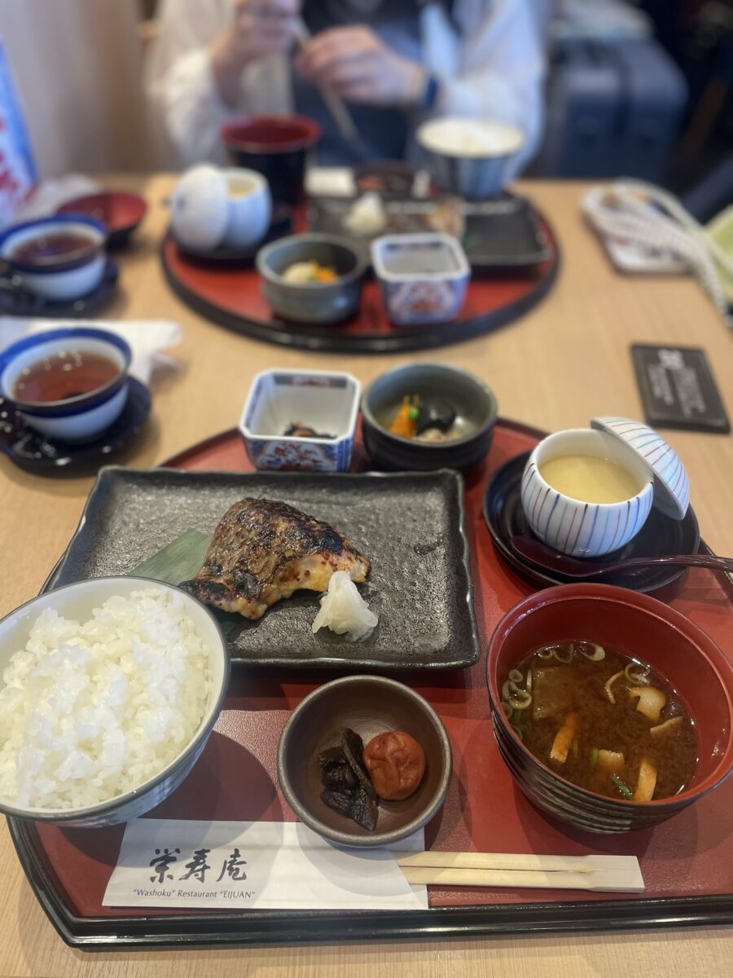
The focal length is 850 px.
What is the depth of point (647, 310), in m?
0.742
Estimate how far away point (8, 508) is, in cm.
55.3
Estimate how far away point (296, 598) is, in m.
0.479
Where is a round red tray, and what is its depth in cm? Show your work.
Location: (368, 323)
Opposite edges: (172, 288), (533, 306)
Size in the image = √((533 − 172)² + (306 − 288)²) = 361 px
True size ≈ 30.6 cm
Depth = focal length × true size ÷ size in the image = 850 × 30.6 ÷ 361 = 72.0 cm
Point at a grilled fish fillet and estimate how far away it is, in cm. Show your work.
Location: (270, 557)
Opposite edges: (181, 585), (351, 544)
Size in the image = √((351 − 181)² + (585 − 544)²) = 175 px
True size ≈ 9.7 cm
Depth = focal length × true size ÷ size in the image = 850 × 9.7 ÷ 175 = 47.1 cm
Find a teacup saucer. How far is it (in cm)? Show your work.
Location: (640, 546)
Opposite edges: (484, 513), (695, 552)
Size in the image = √((695 − 484)² + (552 − 513)²) = 215 px
True size ≈ 12.8 cm
Depth = focal length × true size ÷ size in the image = 850 × 12.8 ÷ 215 = 50.6 cm
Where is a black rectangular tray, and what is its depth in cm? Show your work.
Location: (342, 502)
Opposite edges: (84, 510), (471, 590)
Size in the image = √((471 − 84)² + (590 − 510)²) = 395 px
True size ≈ 23.2 cm
Depth = focal length × true size ÷ size in the image = 850 × 23.2 ÷ 395 = 49.9 cm
